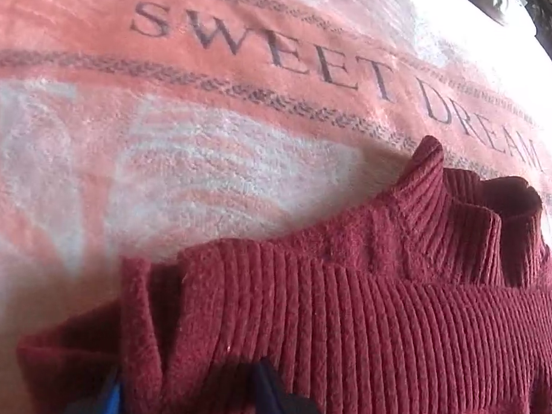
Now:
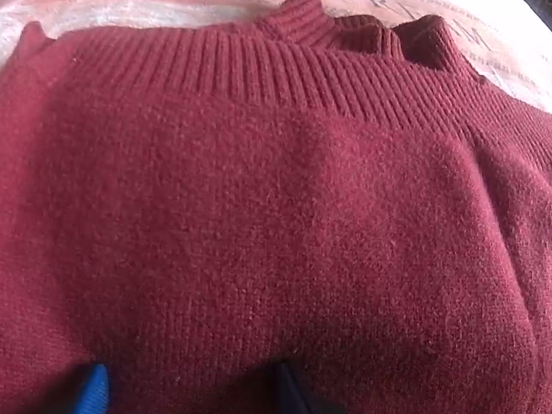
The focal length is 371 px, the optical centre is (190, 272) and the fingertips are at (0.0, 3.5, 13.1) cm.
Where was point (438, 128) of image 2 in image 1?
[517, 377]
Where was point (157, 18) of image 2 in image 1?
[266, 162]
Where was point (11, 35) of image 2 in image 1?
[54, 151]
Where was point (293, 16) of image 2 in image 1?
[420, 194]
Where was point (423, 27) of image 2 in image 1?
[521, 209]
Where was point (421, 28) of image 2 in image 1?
[519, 209]
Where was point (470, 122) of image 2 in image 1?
[541, 355]
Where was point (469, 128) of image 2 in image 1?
[538, 363]
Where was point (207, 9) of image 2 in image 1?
[319, 147]
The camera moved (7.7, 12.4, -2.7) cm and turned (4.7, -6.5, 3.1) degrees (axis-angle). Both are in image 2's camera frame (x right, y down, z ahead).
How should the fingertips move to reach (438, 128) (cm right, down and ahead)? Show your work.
Same point in image 1: (517, 377)
Lens distortion: too large to triangulate
Depth by eye: about 14.4 cm
Right of the camera: about 12.4 cm
Down from the camera: about -7.2 cm
Offset = (right, down, depth) - fingertips = (12.4, -7.2, 14.4) - (0.0, 3.5, 13.1) = (12.4, -10.7, 1.3) cm
Between the fingers? no
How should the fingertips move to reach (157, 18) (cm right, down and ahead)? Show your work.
Same point in image 1: (266, 162)
Lens distortion: too large to triangulate
Depth by eye: about 20.1 cm
Right of the camera: about -2.2 cm
Down from the camera: about -16.7 cm
Offset = (right, down, depth) - fingertips = (-2.2, -16.7, 20.1) - (0.0, 3.5, 13.1) = (-2.2, -20.2, 7.0) cm
Between the fingers? no
